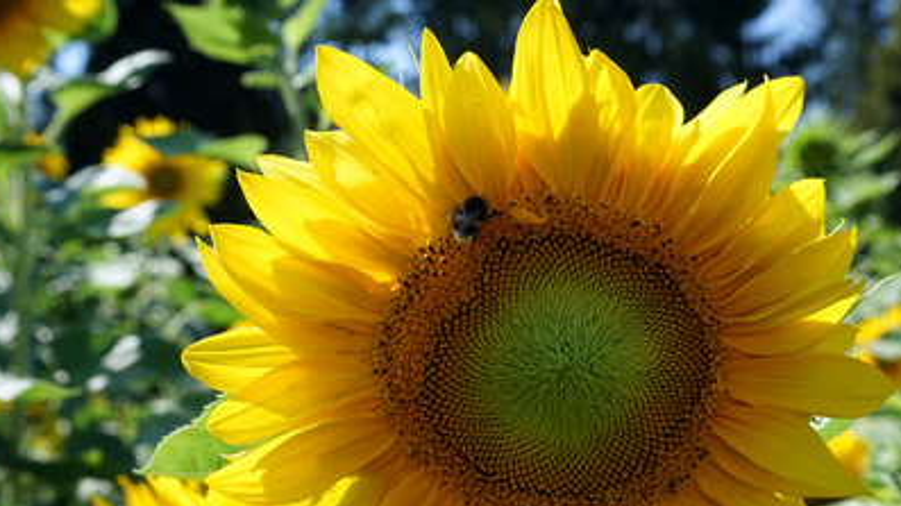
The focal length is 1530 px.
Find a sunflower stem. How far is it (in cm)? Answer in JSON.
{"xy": [21, 271], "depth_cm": 153.8}
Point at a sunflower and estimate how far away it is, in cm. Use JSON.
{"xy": [164, 180], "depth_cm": 223.3}
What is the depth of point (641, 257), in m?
0.878
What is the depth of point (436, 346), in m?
0.885
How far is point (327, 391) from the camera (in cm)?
85.2
